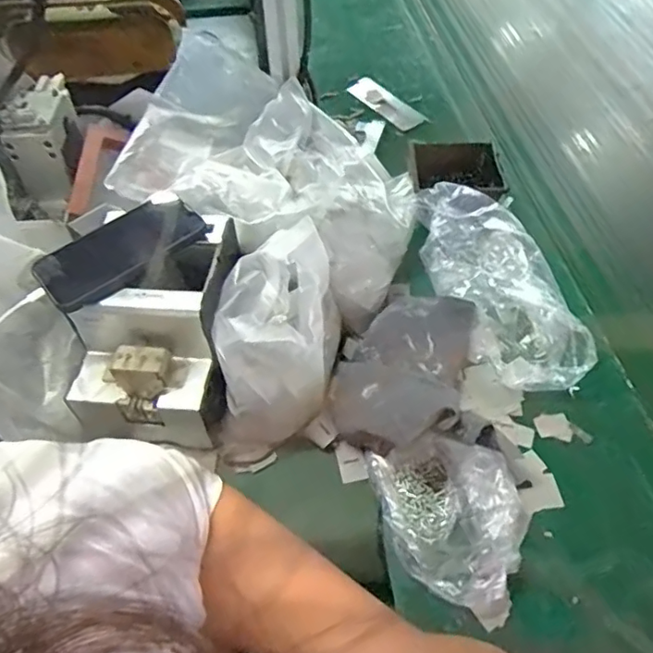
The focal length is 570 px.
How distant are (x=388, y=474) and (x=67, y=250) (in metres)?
0.367

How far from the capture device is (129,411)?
517 millimetres

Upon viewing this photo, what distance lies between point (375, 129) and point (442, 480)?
60.8 cm

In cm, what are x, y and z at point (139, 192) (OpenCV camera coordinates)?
(-20.6, -14.7, 62.6)

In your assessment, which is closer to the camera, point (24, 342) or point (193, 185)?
point (24, 342)

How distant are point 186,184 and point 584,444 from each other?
498 millimetres

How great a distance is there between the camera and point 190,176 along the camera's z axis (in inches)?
25.15

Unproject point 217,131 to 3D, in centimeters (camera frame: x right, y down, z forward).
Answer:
(-14.0, -25.1, 73.5)

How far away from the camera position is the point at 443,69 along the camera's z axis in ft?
3.698

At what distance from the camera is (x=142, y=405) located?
0.513 meters

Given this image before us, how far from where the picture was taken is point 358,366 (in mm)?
574

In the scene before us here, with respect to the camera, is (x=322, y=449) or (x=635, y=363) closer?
(x=322, y=449)

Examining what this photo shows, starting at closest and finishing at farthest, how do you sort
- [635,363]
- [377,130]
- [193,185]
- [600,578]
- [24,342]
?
[600,578] < [24,342] < [193,185] < [377,130] < [635,363]

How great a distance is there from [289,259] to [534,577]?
34.9 centimetres

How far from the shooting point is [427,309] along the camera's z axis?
64.0 centimetres

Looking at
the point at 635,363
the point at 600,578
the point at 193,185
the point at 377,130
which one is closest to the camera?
the point at 600,578

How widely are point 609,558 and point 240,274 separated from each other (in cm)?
41.2

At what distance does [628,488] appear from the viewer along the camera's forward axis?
1.758 ft

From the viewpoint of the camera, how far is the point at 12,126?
0.594m

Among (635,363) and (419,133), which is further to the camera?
(635,363)

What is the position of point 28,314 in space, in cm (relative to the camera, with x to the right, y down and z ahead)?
(-28.8, -1.2, 55.1)

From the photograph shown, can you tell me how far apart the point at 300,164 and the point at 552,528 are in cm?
47.7

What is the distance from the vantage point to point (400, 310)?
626 mm
